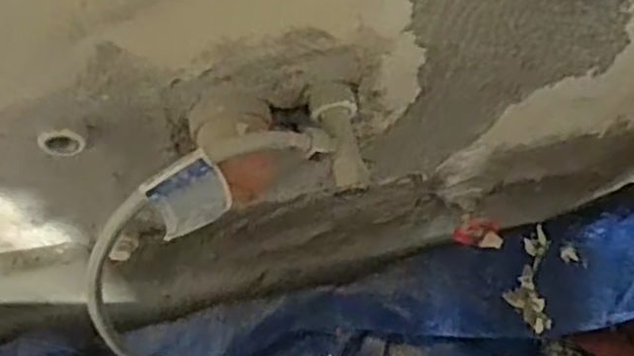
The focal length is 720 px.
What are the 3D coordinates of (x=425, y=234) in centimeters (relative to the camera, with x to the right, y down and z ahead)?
(12.4, 6.5, 83.3)

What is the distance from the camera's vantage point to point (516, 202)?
81.6 cm

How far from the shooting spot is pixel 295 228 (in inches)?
30.85

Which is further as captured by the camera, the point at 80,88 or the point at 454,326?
the point at 454,326

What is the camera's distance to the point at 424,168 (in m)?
0.717

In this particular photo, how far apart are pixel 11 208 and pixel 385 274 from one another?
0.428 meters

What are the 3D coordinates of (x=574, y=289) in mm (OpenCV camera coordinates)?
(301, 131, 858)

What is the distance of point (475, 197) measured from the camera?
787 mm

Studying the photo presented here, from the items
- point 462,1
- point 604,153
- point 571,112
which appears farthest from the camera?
point 604,153

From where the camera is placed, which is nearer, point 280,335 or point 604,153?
point 604,153

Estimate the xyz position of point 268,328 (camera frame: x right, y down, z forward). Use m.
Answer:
(-0.057, 0.179, 0.856)

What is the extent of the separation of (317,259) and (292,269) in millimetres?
32

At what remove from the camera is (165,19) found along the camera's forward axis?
0.470 metres

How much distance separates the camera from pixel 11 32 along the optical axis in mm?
455

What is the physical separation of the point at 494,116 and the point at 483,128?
0.065 feet

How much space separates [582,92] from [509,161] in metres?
0.112

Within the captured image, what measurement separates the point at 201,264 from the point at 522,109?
1.260ft

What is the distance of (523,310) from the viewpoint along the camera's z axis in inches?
33.85

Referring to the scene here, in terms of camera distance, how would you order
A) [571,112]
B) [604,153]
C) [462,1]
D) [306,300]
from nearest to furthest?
[462,1], [571,112], [604,153], [306,300]

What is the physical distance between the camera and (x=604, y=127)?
72.7 centimetres

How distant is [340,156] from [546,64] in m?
0.203

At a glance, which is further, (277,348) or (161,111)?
(277,348)

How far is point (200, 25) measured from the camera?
1.580 ft
